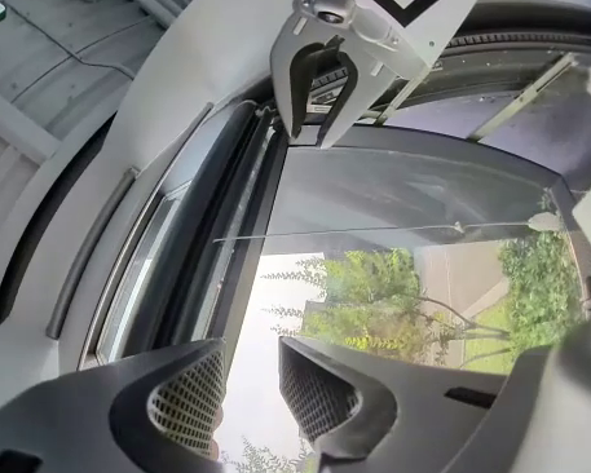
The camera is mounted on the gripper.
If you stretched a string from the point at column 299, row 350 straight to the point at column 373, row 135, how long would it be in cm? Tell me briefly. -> Around 42.6cm, point to point.
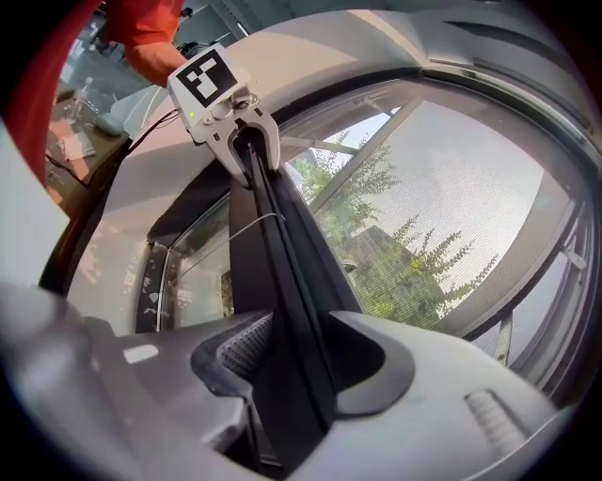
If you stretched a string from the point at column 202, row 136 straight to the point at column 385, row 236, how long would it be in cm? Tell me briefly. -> Around 49.4cm, point to point.
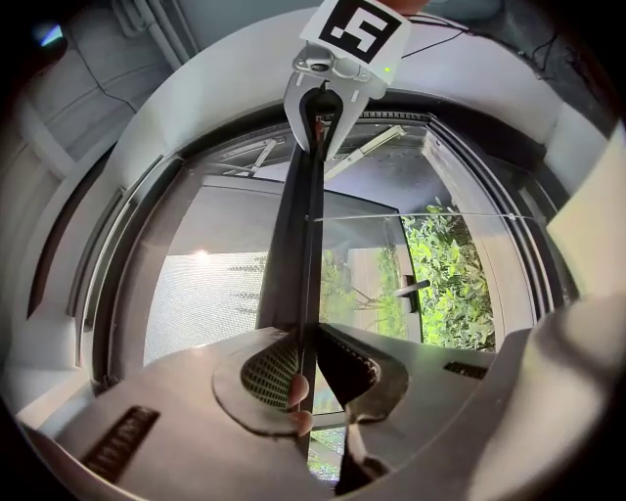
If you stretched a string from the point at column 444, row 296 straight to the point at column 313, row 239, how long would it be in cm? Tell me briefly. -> Around 56.4cm, point to point.
